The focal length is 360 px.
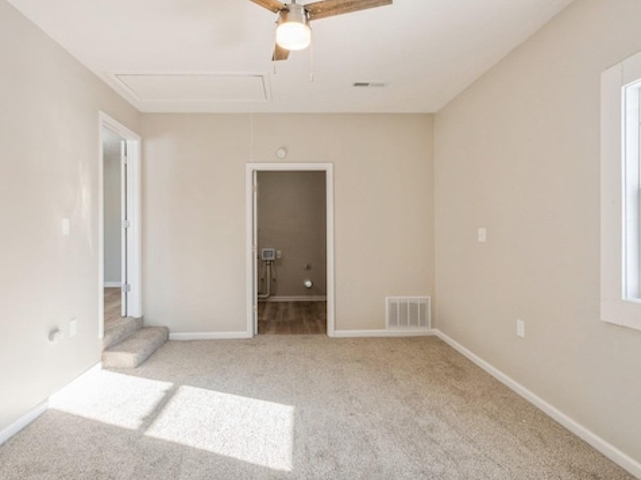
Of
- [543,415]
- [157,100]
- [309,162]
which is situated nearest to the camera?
[543,415]

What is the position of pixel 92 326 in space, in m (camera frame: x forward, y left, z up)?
(2.93, 1.93, -0.73)

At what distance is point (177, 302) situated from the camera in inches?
155

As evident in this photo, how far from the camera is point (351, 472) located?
1875mm

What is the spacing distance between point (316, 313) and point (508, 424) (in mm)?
3190

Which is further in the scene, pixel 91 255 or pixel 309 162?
pixel 309 162

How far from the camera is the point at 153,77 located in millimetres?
2935

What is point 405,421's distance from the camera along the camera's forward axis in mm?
2388

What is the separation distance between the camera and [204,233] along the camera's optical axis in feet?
13.0

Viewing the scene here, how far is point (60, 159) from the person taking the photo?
2.43m

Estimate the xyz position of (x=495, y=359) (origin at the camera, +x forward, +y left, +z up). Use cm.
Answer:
(312, -141, -96)

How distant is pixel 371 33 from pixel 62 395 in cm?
334

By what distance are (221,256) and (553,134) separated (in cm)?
315

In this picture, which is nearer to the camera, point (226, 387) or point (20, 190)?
point (20, 190)

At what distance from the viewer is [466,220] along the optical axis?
3.55 metres

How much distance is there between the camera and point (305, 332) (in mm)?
4341

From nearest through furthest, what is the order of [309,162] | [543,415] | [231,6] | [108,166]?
[231,6], [543,415], [309,162], [108,166]

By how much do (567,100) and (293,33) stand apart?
1702mm

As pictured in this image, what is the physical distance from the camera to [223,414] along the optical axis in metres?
2.38

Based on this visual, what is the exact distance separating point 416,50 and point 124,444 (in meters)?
3.20

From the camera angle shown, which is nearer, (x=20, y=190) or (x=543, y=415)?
(x=20, y=190)

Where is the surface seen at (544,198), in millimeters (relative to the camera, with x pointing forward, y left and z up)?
(2497, -1454, 277)

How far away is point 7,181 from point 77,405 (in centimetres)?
157
